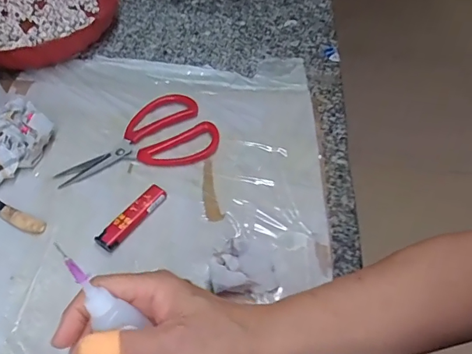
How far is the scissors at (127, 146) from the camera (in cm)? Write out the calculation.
Edges: (53, 176), (218, 145)
True size across the line of sight ≈ 17.7 cm
Size in pixels = √((218 - 53)² + (176 - 145)²) = 168 px
Focal length ≈ 440 px
Depth = focal length × true size / size in pixels = 440 × 17.7 / 168 = 46.4 cm
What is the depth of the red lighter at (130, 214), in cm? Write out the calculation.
Edges: (101, 246), (162, 189)
True size across the line of sight ≈ 7.7 cm
Size in pixels = √((162 - 101)² + (246 - 189)²) = 83 px
Depth = focal length × true size / size in pixels = 440 × 7.7 / 83 = 40.8 cm
